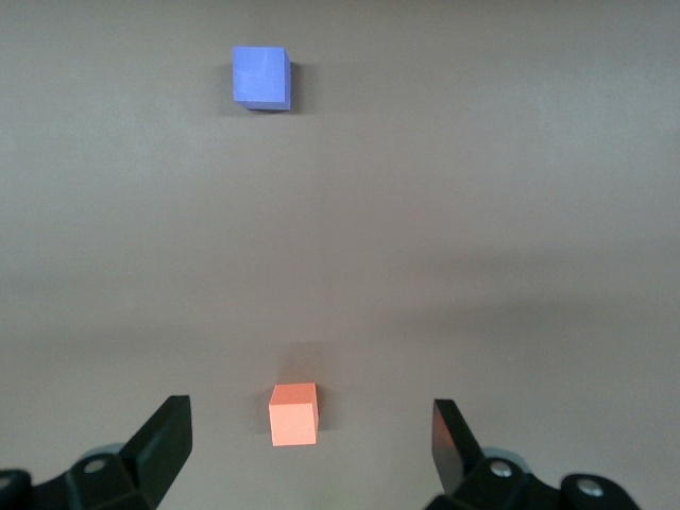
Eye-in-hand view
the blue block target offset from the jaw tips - Left 0.080 m, up 0.239 m, forward 0.338 m.
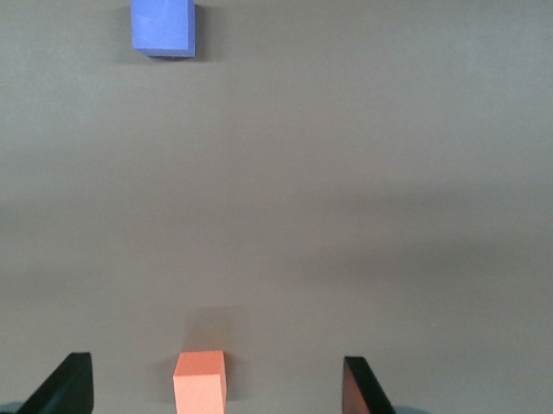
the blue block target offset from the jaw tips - Left 0.077 m, up 0.232 m, forward 0.308 m.
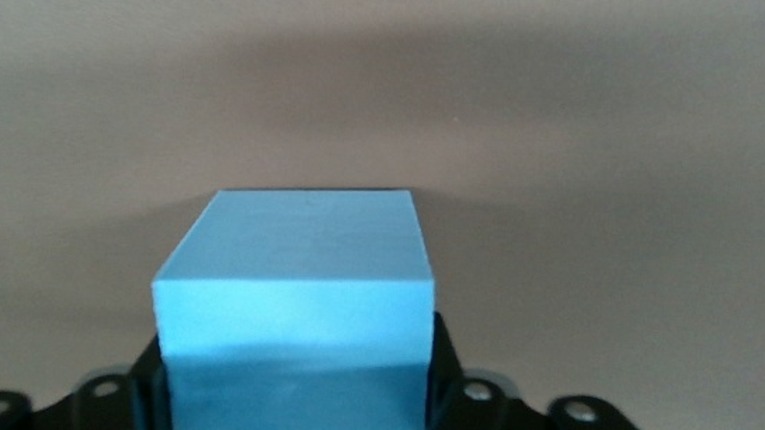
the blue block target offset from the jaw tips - Left 0.001 m, up 0.031 m, back 0.042 m.
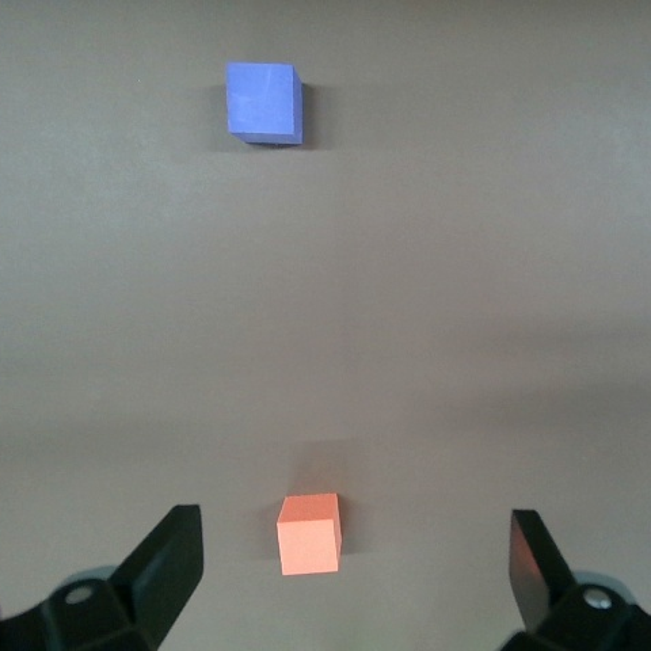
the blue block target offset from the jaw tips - Left 0.104 m, up 0.235 m, forward 0.336 m.
